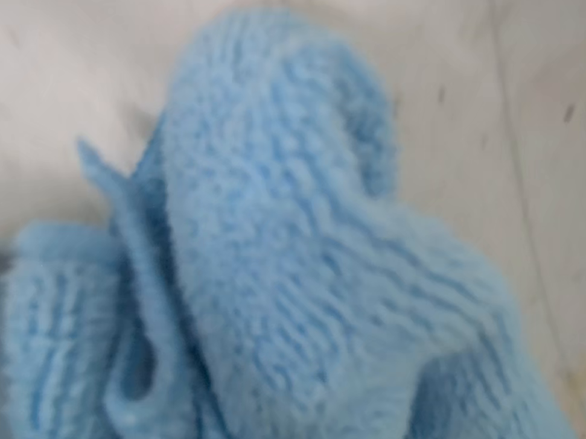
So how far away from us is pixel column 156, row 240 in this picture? 0.073m.
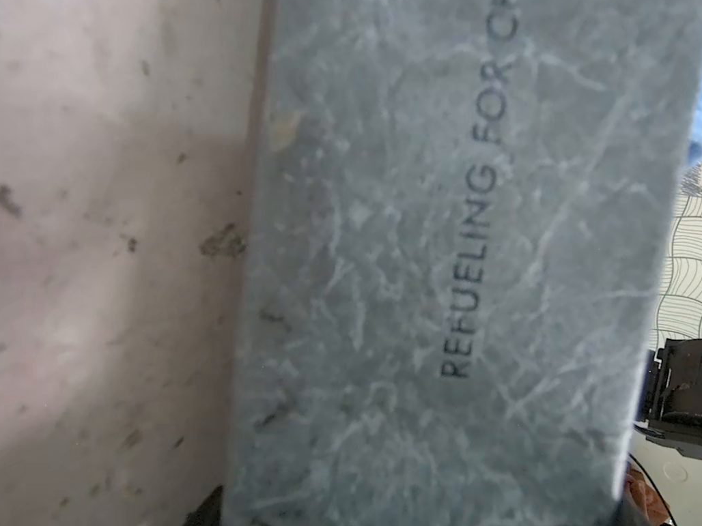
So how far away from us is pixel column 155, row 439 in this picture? 0.090m.
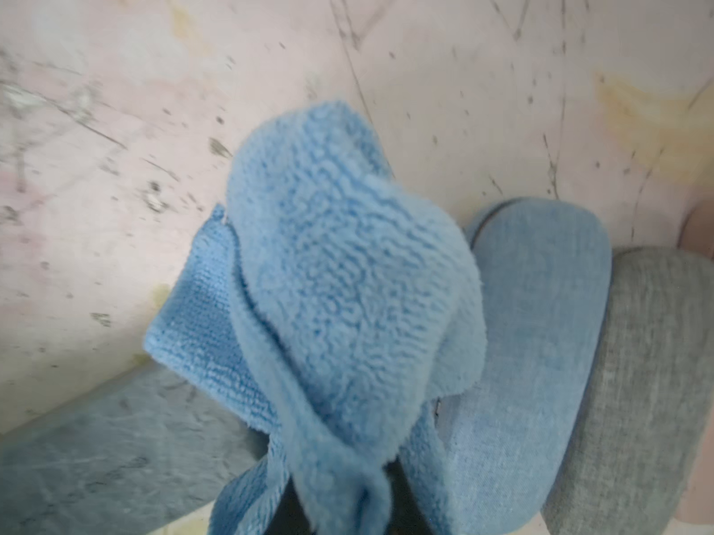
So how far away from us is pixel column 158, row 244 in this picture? 0.142m.
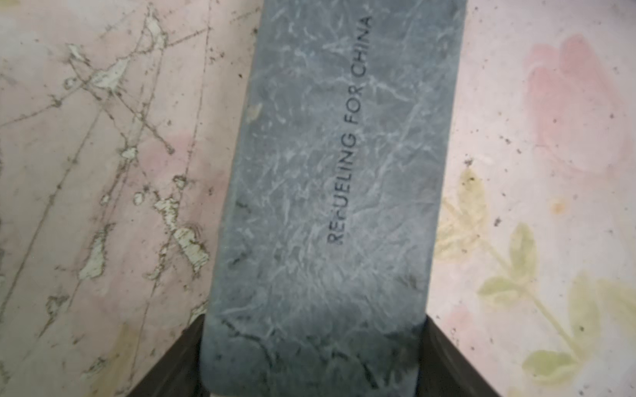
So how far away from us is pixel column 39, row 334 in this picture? 0.094m.
